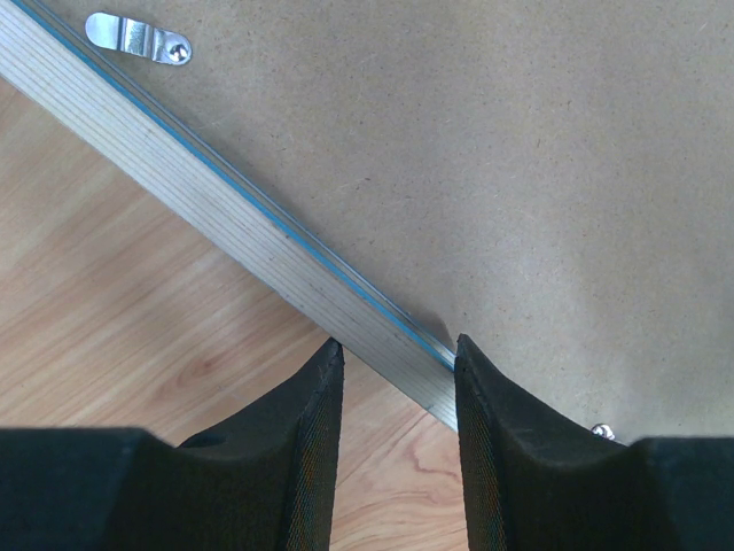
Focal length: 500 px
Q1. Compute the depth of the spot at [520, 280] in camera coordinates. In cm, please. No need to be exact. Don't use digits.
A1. Fifteen centimetres

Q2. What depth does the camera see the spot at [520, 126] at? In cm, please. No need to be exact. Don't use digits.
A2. Fourteen centimetres

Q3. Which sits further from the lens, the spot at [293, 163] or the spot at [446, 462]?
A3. The spot at [446, 462]

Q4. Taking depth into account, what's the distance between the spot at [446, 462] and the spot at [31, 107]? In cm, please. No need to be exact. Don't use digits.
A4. Seventeen centimetres

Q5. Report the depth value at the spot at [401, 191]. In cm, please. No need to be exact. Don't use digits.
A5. Fourteen centimetres

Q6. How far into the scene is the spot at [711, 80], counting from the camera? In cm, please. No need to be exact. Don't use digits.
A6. Fifteen centimetres

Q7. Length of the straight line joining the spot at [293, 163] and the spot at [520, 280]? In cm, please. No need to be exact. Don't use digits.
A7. Eight centimetres

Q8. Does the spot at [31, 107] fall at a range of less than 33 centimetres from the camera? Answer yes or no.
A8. Yes

